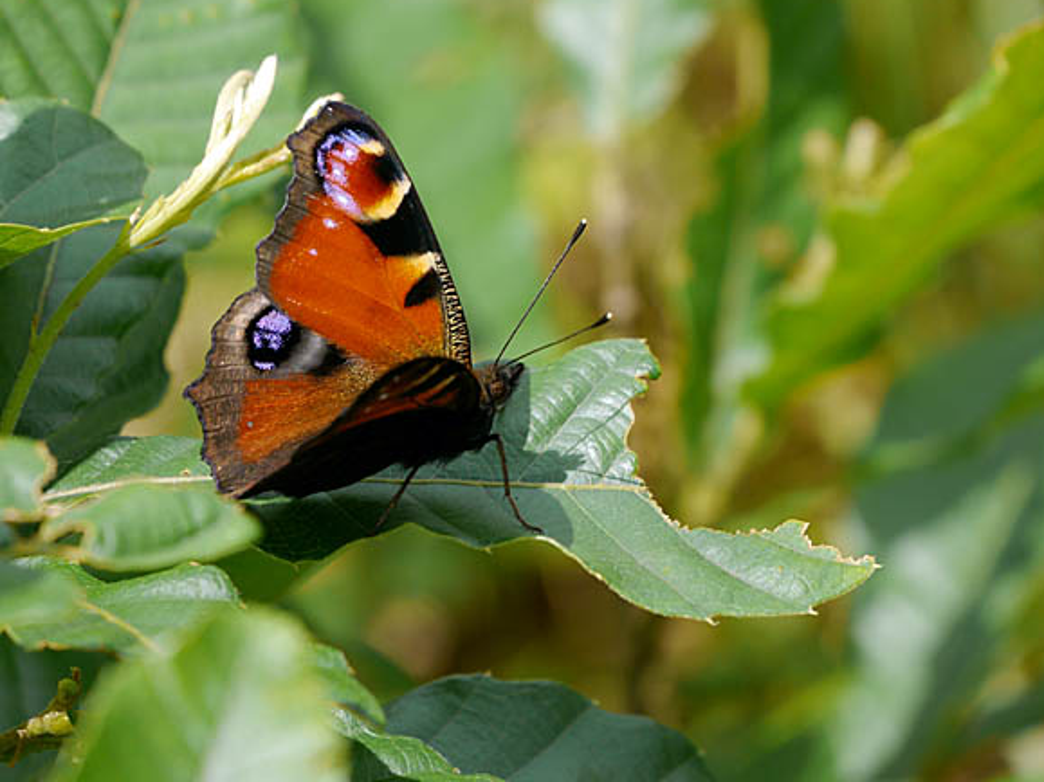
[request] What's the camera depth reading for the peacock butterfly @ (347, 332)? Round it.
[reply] Estimated at 18 centimetres.
